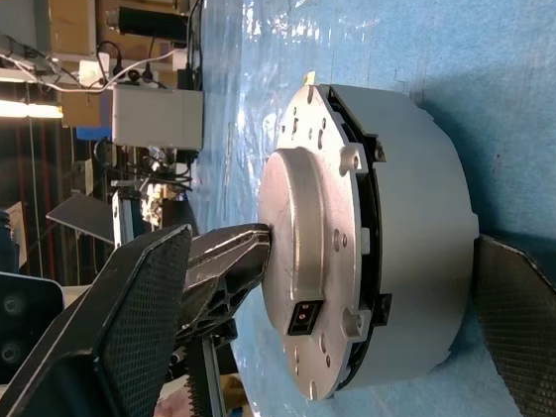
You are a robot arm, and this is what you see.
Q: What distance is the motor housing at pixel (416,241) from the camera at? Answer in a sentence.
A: The z-distance from the camera to the motor housing at pixel (416,241) is 0.090 m.
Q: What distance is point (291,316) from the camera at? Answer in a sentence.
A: The z-distance from the camera to point (291,316) is 0.112 m.
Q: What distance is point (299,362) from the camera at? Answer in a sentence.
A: The z-distance from the camera to point (299,362) is 0.130 m.
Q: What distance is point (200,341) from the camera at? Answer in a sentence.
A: The z-distance from the camera to point (200,341) is 0.167 m.
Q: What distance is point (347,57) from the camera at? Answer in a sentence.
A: The z-distance from the camera to point (347,57) is 0.185 m.
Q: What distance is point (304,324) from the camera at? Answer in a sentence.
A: The z-distance from the camera to point (304,324) is 0.115 m.
